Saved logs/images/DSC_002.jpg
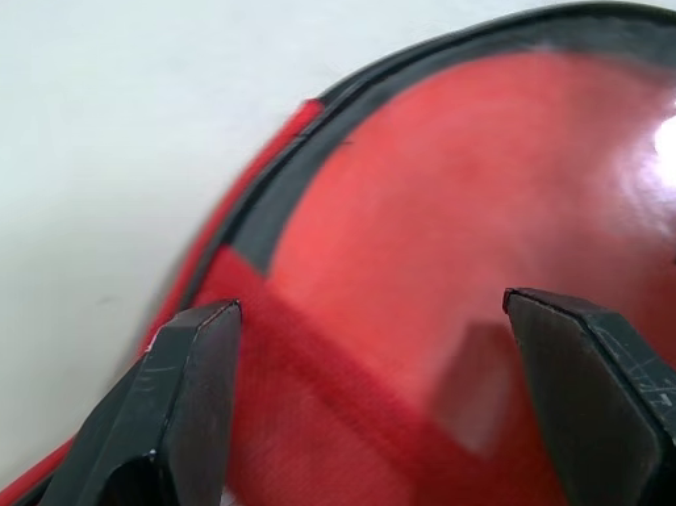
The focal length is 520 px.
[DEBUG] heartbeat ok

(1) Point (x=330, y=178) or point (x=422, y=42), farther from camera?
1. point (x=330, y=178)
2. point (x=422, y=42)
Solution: 2
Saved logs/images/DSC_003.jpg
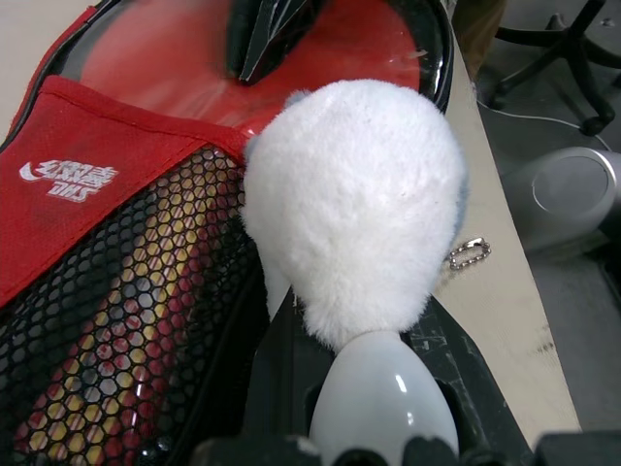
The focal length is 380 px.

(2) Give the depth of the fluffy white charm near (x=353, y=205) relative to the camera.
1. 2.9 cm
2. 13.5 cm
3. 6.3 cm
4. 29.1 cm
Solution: 3
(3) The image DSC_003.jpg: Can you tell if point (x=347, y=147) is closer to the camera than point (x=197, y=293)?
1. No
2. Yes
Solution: 2
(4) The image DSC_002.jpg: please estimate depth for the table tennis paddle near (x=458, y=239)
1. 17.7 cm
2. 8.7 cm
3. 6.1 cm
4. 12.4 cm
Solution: 4
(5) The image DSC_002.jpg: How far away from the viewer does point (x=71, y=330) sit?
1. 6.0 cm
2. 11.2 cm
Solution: 2
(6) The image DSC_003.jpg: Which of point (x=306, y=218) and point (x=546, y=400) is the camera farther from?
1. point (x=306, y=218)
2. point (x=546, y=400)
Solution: 2
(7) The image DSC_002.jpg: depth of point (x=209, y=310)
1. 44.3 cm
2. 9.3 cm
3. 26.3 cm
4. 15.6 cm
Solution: 2
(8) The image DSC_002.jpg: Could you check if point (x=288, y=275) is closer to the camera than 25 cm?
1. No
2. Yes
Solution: 2
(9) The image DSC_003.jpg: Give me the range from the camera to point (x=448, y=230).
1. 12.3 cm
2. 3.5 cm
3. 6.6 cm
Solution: 3
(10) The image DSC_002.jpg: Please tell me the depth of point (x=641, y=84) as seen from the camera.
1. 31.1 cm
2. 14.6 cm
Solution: 2
